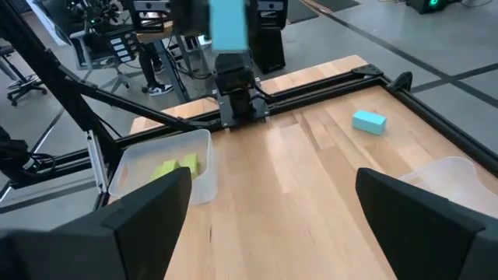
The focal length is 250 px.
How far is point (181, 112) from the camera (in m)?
0.748
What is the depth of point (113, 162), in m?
0.637
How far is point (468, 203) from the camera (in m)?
0.376
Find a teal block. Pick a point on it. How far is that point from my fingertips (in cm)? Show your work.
Where the fingertips would meet: pixel (272, 179), depth ≈ 10.9 cm
Teal block: pixel (369, 121), depth ≈ 52.0 cm
Ahead = object depth − fingertip depth = 52.0 − 10.9 = 41.1 cm
Right of the fingertips ≈ 24.3 cm
Down from the fingertips ≈ -5.1 cm
Total distance = √(ahead² + right² + down²) = √(41.1² + 24.3² + (-5.1)²) = 48.0 cm
